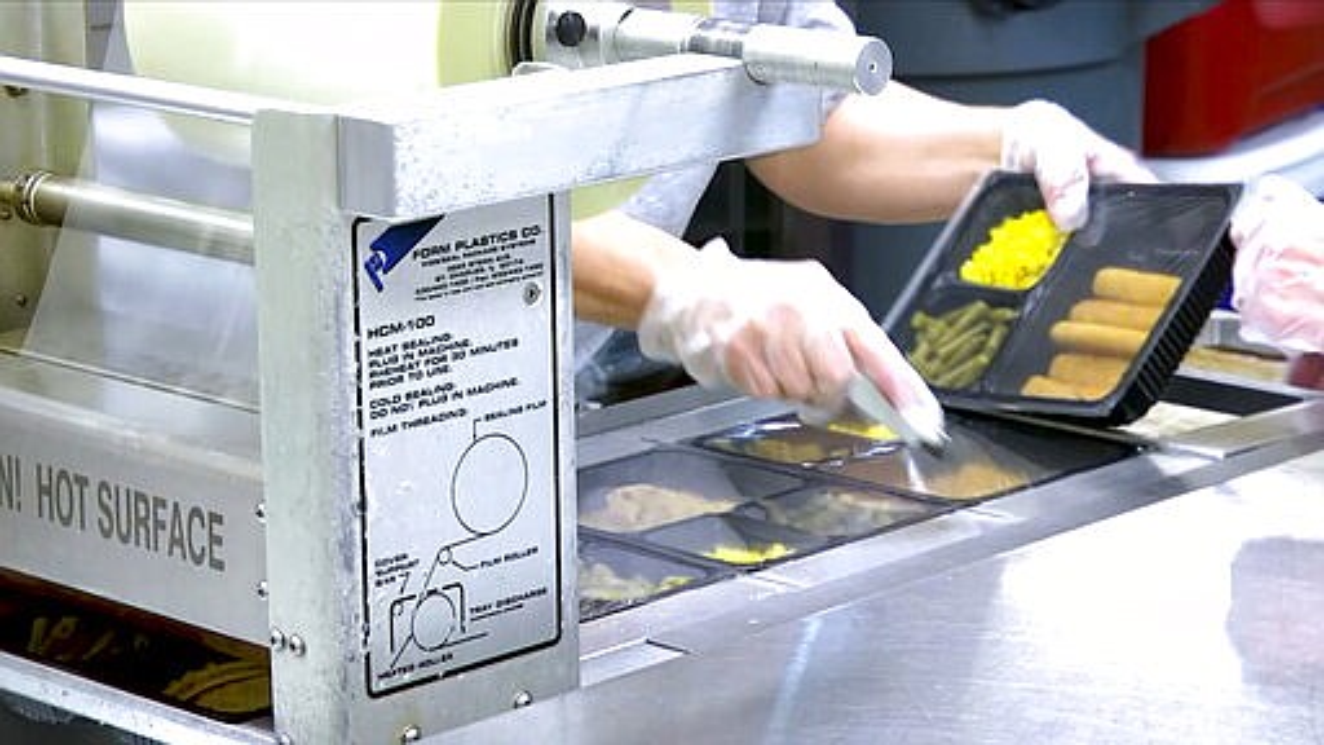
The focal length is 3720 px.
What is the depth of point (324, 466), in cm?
146.6
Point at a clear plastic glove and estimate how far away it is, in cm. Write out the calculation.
Position in the image: (777, 334)
Opposite edges: (652, 293), (939, 407)
Size in the image = sqrt((939 - 652)^2 + (407 - 293)^2) = 309 px
Real size ≈ 16.4 cm
Distance from the camera = focal length * real size / size in the image = 3720 * 16.4 / 309 = 197.4 cm
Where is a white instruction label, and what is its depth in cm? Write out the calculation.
Position in the image: (459, 441)
Opposite edges: (448, 673), (459, 213)
Size in the image = sqrt((459 - 448)^2 + (673 - 213)^2) = 460 px
Real size ≈ 18.6 cm
Distance from the camera = focal length * real size / size in the image = 3720 * 18.6 / 460 = 150.4 cm
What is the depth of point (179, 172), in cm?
160.8
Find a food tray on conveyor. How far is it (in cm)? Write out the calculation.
Position in the image: (952, 469)
Opposite edges: (694, 443), (1133, 453)
Size in the image = sqrt((1133 - 694)^2 + (453 - 443)^2) = 439 px
Real size ≈ 23.1 cm
Distance from the camera = focal length * real size / size in the image = 3720 * 23.1 / 439 = 195.7 cm
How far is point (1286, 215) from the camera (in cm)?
204.1
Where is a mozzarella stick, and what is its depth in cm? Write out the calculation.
Position in the image: (1097, 340)
Opposite edges: (1048, 332), (1144, 345)
Size in the image = sqrt((1144 - 1048)^2 + (345 - 332)^2) = 97 px
Real size ≈ 5.3 cm
Distance from the camera = focal length * real size / size in the image = 3720 * 5.3 / 97 = 203.3 cm
